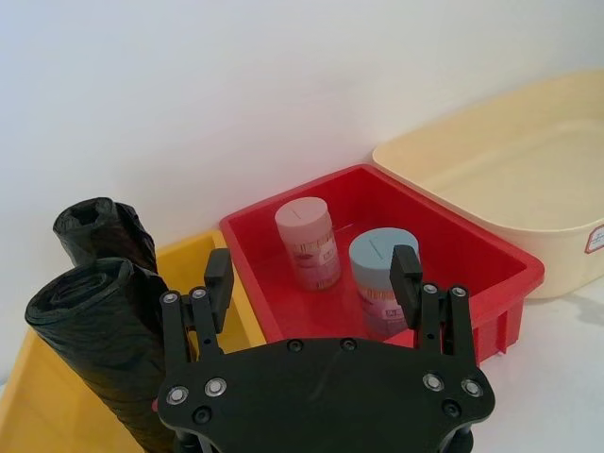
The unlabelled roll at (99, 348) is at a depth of 16.7 cm.
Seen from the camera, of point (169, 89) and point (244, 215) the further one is point (244, 215).
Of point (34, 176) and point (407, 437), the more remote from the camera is point (34, 176).
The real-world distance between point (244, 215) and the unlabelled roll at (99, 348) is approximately 25.3 cm.
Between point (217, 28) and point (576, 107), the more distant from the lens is point (576, 107).
